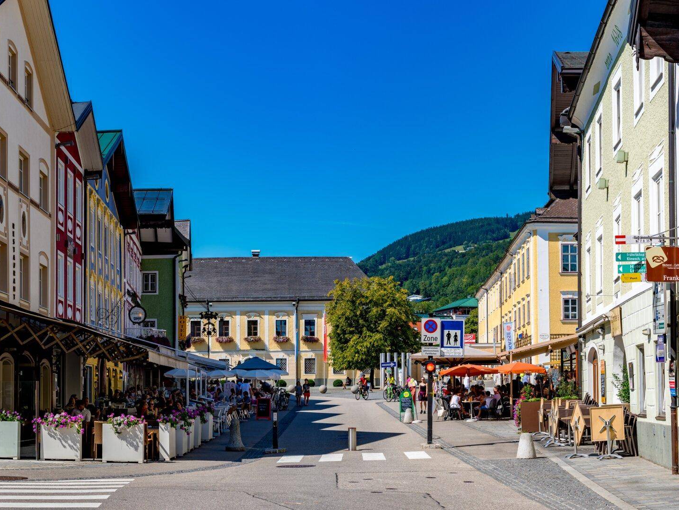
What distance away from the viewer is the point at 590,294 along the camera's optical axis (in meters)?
28.4

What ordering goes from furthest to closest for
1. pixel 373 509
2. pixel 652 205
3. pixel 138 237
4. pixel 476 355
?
pixel 138 237 → pixel 476 355 → pixel 652 205 → pixel 373 509

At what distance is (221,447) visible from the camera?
84.7 feet

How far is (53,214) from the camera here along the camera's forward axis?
30448mm

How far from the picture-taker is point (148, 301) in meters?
58.1

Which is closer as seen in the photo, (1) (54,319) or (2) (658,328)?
(2) (658,328)

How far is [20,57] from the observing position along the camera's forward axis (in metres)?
27.0

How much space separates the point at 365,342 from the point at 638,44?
193 feet

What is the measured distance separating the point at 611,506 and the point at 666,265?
466 cm

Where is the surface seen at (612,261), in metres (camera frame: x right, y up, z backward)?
(6.46, -0.16, -24.34)

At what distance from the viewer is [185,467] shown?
20095 millimetres

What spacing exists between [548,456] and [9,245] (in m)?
13.9

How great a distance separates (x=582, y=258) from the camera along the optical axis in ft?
97.7

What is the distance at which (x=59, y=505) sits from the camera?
13.6 m

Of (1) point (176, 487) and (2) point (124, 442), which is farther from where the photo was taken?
(2) point (124, 442)

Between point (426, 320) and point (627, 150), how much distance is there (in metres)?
6.73

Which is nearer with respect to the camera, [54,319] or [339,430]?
[54,319]

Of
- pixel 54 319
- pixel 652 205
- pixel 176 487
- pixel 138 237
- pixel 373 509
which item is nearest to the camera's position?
pixel 373 509

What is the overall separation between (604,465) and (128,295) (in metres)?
33.2

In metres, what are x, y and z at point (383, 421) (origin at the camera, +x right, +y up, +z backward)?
(1.61, -6.14, -37.90)

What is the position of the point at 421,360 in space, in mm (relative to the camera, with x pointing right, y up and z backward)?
(3277, -4182, -40900)

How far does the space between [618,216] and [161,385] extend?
122ft

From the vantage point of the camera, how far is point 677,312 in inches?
691
